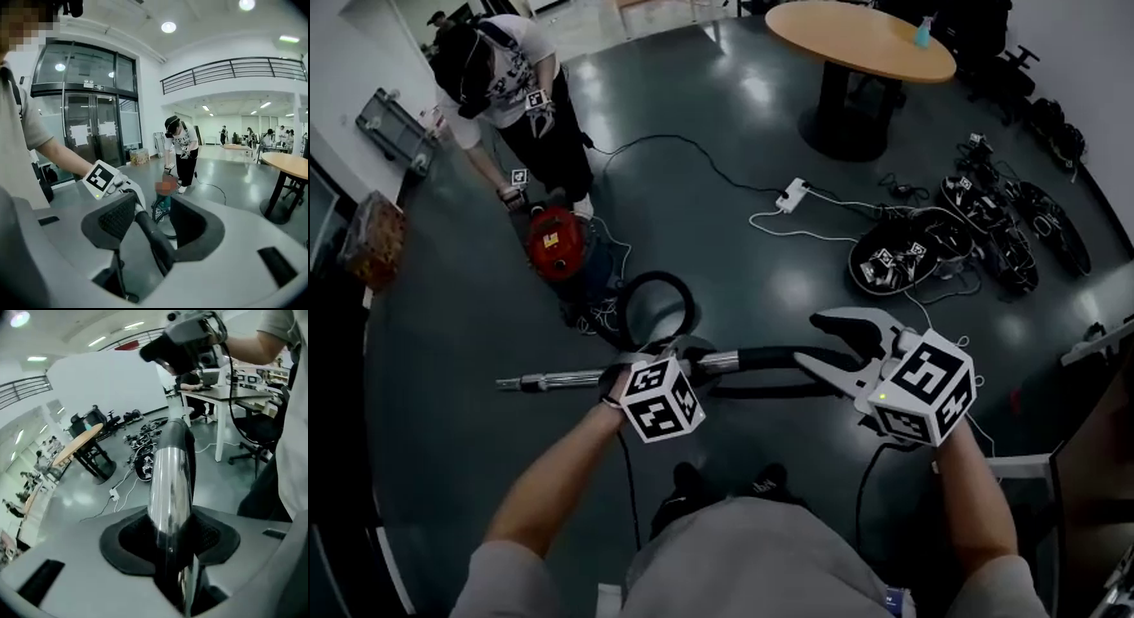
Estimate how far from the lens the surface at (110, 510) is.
3.8 feet

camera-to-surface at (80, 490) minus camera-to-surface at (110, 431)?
-4.9 feet

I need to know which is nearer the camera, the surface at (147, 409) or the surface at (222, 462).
The surface at (222, 462)

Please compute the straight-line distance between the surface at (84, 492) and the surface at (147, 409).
10.8 feet

